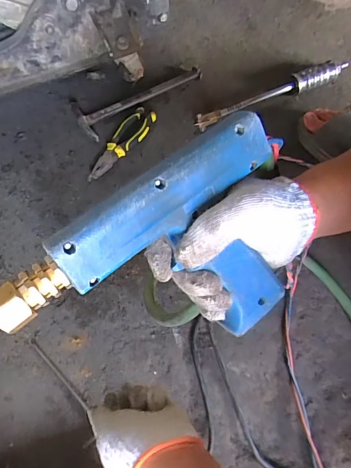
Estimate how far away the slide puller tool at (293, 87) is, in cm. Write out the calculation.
Edges: (194, 122), (348, 62)
Real size across the view ~ 36.0 cm
Size in pixels = sqrt((348 - 194)**2 + (122 - 62)**2) = 165 px
Focal length ~ 360 px
Distance = focal length * real size / size in pixels = 360 * 36.0 / 165 = 78.5 cm
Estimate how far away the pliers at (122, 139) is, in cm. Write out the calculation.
Edges: (87, 180), (155, 112)
Real size across the view ~ 20.2 cm
Size in pixels = sqrt((155 - 87)**2 + (180 - 112)**2) = 96 px
Distance = focal length * real size / size in pixels = 360 * 20.2 / 96 = 75.8 cm
